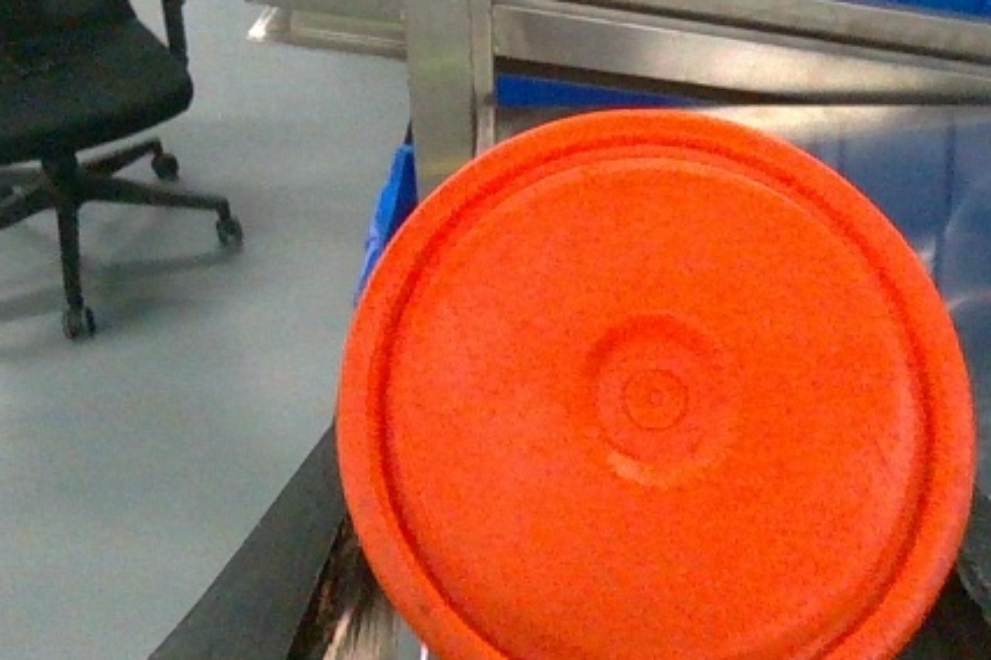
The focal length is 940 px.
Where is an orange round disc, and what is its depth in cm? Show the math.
Pixel: (657, 417)
Endpoints: (338, 431), (973, 431)
Size in pixels = 973 - 338 = 635 px
Physical size ≈ 4.6 cm
Distance = focal length × physical size / size in pixels = 940 × 4.6 / 635 = 6.8 cm
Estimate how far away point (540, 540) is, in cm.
6.7
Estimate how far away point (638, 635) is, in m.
0.07
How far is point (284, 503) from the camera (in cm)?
7.2
